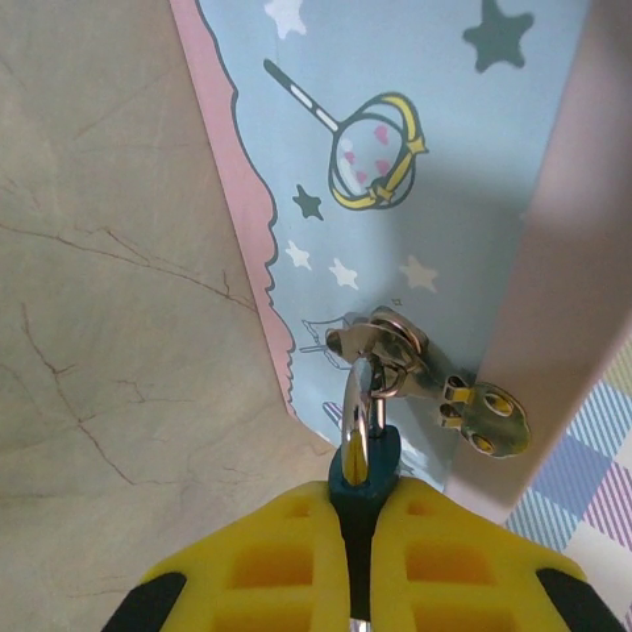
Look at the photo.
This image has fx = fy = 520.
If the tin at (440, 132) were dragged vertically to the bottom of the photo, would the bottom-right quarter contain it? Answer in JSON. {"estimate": "yes"}
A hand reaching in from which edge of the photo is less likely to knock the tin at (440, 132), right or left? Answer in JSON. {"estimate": "left"}
